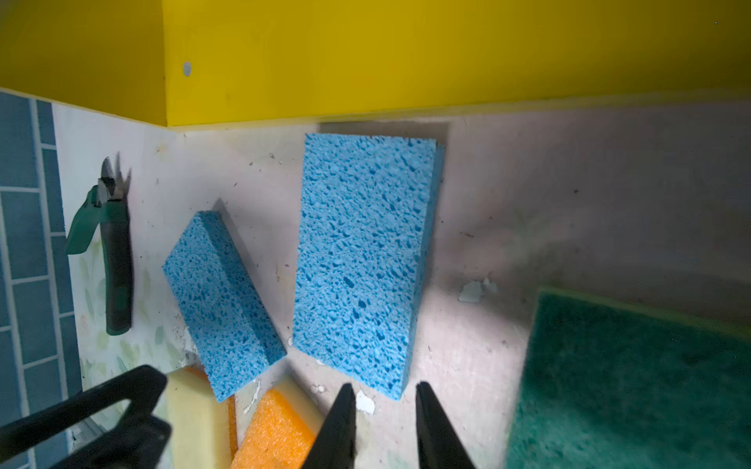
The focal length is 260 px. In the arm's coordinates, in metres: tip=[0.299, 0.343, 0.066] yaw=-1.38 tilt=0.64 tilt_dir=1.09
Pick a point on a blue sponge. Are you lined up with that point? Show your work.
Blue sponge: at (366, 260)
Spot straight below the gripper: (427, 339)
Error right in the picture ≈ -0.028 m
Error up in the picture ≈ 0.039 m
Picture right, in the arm's axes = (cos(yaw), sin(yaw)) = (cos(-1.38), sin(-1.38)) = (0.190, -0.982)
Picture up, in the arm's axes = (-sin(yaw), cos(yaw)) = (0.982, 0.190)
Move = error right * picture right + error up * picture up = -0.028 * (0.190, -0.982) + 0.039 * (0.982, 0.190) = (0.033, 0.035) m
Goal = tip + move = (0.299, 0.343) + (0.033, 0.035) = (0.332, 0.378) m
Length of the move = sqrt(0.033^2 + 0.035^2) = 0.048 m
Lined up (within 0.02 m)? 0.048 >= 0.02, so no
